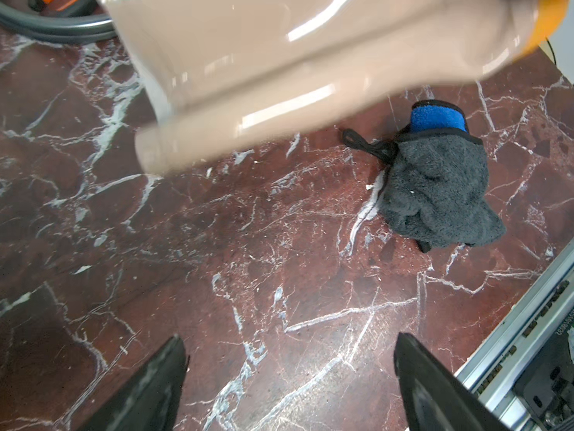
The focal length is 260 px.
Align with the bunched charcoal fleece cloth at 438,191: left or right? Tell me briefly. Answer: Right!
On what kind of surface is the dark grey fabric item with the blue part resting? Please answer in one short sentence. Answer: It is resting on a reddish-brown, marble-patterned surface with white veins.
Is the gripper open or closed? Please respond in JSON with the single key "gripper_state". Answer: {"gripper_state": "open"}
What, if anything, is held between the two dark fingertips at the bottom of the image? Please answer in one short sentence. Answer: Nothing is held between the two dark fingertips.
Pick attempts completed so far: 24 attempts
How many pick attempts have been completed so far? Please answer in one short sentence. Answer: A total of 24 pick attempts have been completed so far.
